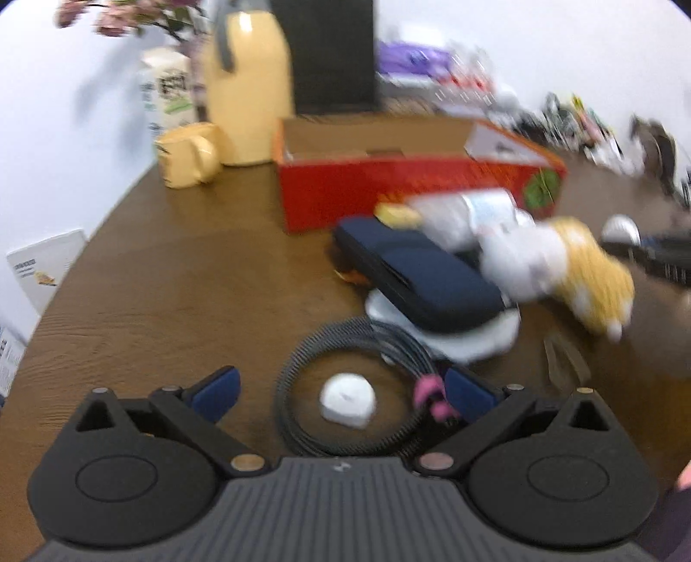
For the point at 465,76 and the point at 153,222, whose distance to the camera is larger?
The point at 465,76

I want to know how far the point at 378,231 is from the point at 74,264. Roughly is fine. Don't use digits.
Thirty-five centimetres

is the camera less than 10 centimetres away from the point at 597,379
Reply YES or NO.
NO

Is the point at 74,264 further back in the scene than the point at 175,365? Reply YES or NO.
YES

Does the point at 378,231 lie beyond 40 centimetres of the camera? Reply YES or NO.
NO

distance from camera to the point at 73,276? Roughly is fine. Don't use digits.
Twenty-seven centimetres

